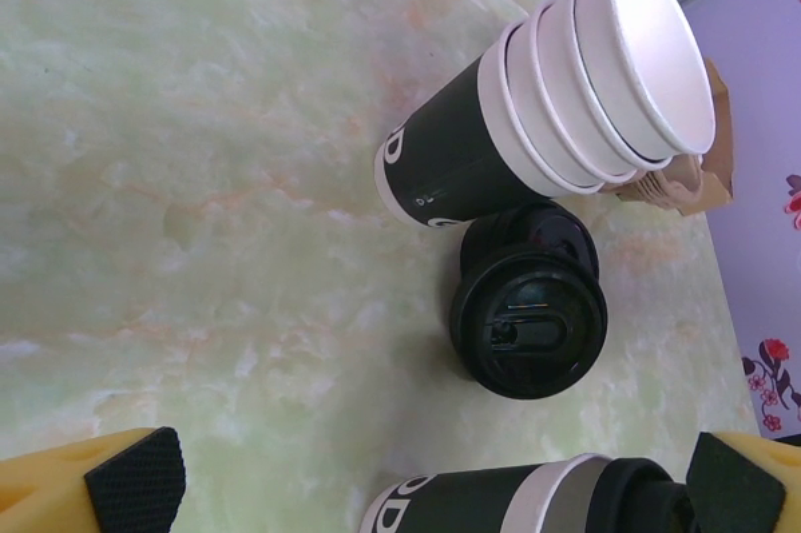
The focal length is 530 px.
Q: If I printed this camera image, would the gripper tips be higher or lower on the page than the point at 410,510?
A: higher
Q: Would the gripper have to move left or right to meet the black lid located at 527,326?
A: right
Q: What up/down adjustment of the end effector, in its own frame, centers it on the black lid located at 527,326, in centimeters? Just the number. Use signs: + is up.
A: -9.7
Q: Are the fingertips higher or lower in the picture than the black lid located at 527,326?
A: lower
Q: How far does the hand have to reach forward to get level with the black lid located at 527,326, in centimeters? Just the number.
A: 16.3
